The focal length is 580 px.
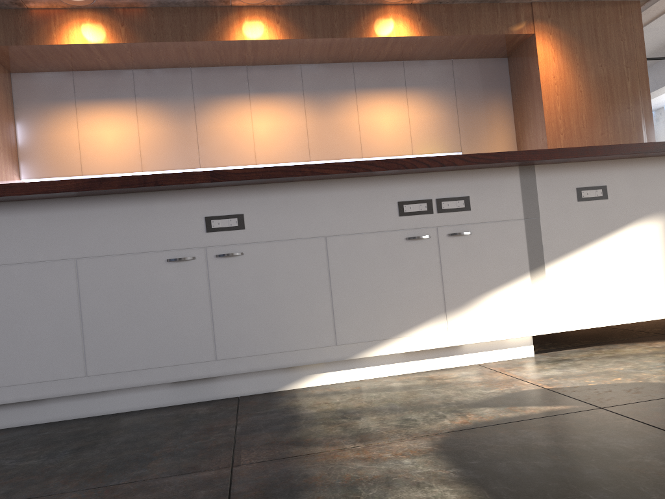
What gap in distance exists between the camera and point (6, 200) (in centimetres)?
229

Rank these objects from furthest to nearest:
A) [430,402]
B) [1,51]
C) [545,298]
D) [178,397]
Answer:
[1,51], [545,298], [178,397], [430,402]

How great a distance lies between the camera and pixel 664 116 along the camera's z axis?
14861 mm

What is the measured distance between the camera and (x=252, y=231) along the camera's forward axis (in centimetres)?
248

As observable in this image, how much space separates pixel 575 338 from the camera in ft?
10.5

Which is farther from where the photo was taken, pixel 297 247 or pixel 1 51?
pixel 1 51

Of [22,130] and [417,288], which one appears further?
[22,130]

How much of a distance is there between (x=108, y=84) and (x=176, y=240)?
3.19 metres

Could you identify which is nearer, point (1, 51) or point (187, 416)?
point (187, 416)

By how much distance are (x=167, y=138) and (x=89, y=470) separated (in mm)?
3858

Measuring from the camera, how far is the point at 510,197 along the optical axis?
2709 mm

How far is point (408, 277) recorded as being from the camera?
103 inches

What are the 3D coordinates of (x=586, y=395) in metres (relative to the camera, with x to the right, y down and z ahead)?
(0.77, 0.44, 1.92)

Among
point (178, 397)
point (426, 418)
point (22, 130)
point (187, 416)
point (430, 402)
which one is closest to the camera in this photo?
point (426, 418)

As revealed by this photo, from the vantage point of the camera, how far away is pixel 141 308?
2.39 metres

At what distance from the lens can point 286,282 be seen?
2.50 m

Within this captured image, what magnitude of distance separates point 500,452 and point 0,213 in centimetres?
210

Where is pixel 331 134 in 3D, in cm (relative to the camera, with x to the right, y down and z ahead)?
(-23, -117, 527)

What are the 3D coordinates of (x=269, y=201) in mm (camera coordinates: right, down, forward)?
(-383, -263, 2504)

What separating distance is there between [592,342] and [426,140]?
2.94m

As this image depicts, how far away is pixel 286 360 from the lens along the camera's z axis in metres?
2.49

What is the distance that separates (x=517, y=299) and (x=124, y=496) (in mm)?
1896

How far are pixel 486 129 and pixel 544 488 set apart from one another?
188 inches
